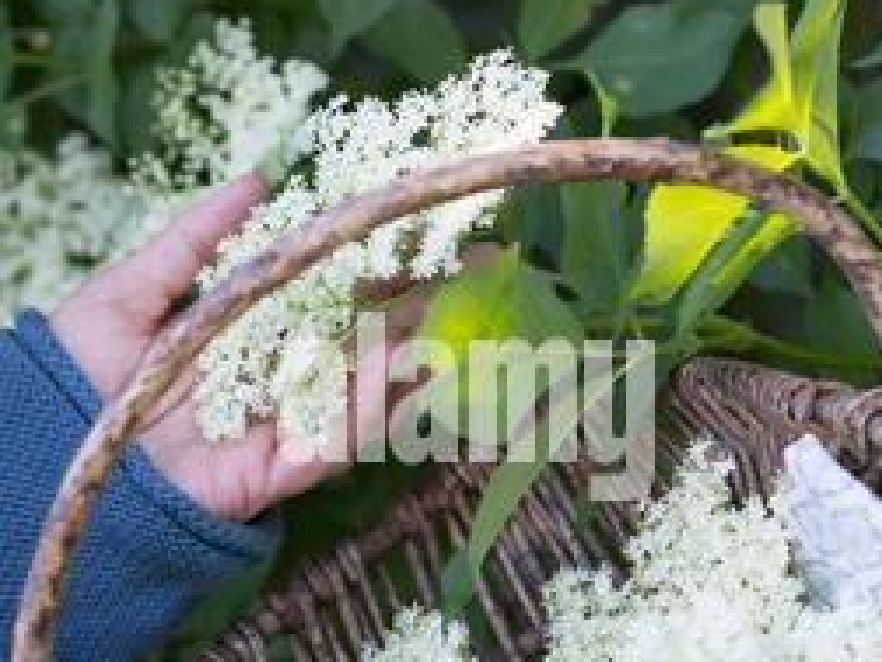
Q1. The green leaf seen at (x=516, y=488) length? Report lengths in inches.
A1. 4.5

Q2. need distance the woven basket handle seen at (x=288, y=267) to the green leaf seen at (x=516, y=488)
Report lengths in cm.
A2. 14.2

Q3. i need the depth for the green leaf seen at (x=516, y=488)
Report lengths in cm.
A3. 134.9

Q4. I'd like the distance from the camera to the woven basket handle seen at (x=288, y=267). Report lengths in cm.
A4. 125.0

